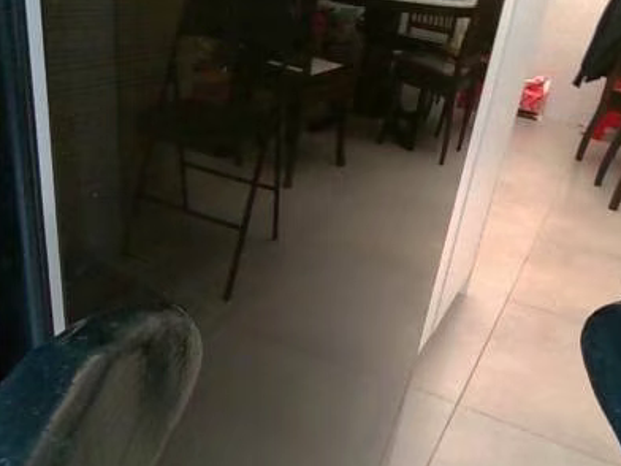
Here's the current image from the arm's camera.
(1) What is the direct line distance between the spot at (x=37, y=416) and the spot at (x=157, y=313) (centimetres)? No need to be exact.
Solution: 3
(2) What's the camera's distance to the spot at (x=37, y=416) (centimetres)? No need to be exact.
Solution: 7
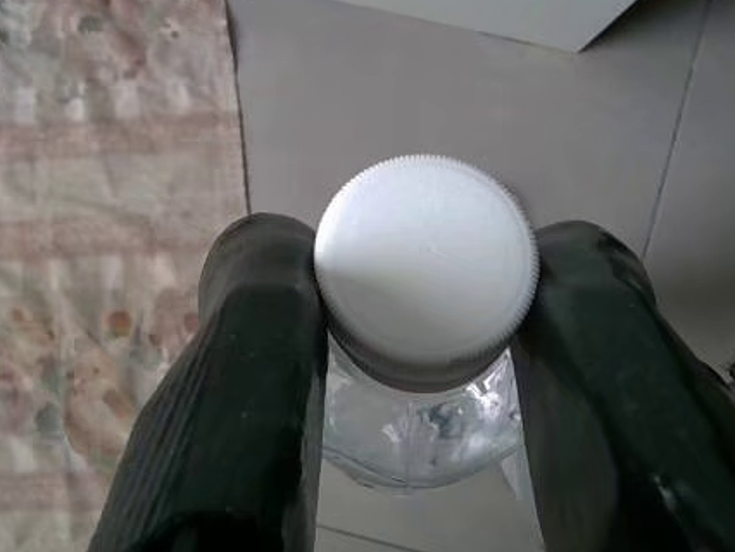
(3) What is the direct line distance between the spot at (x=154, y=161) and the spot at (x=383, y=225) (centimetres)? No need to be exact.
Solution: 63
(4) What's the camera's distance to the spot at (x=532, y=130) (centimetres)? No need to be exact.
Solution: 63
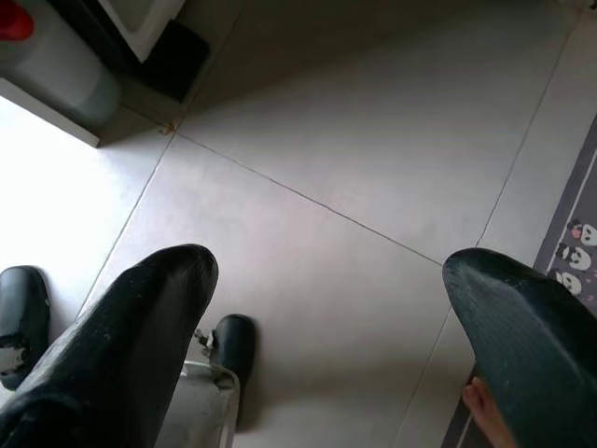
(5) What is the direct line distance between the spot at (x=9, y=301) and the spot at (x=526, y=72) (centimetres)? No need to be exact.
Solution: 103
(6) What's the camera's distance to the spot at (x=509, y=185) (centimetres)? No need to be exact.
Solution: 70
